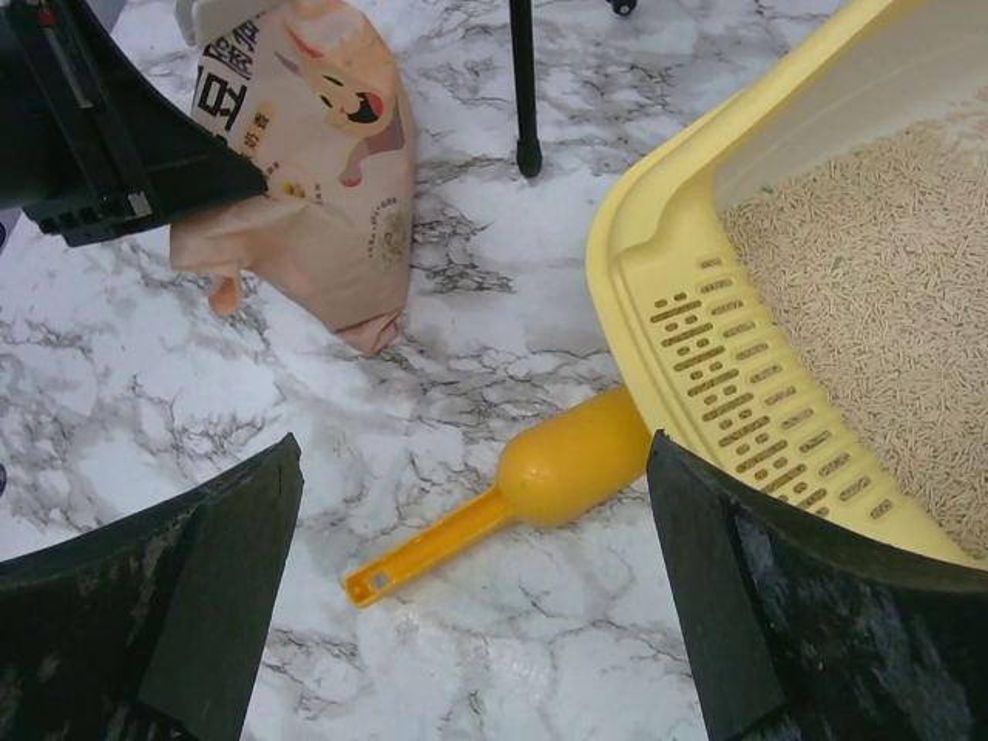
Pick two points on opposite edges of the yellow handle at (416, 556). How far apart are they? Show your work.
Real size ≈ 11.4 cm
Edges: (350, 597), (505, 502)
Apparent size = sqrt((505 - 350)^2 + (597 - 502)^2) = 182 px
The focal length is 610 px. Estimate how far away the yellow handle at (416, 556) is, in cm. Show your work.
Distance = focal length * real size / apparent size = 610 * 11.4 / 182 = 38.2 cm
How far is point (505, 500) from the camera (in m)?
0.357
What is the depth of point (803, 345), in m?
0.344
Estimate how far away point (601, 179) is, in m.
0.420
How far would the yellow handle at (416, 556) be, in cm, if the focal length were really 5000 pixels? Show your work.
Distance = focal length * real size / apparent size = 5000 * 11.4 / 182 = 313.2 cm
